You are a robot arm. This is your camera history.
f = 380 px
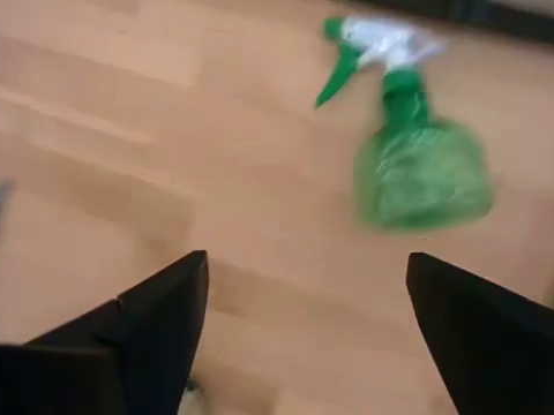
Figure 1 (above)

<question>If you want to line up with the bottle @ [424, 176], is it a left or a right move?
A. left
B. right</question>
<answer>B.</answer>
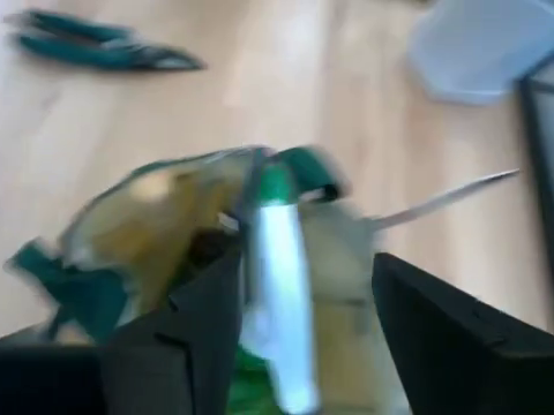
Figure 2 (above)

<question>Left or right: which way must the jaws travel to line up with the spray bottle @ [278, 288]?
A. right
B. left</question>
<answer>B.</answer>
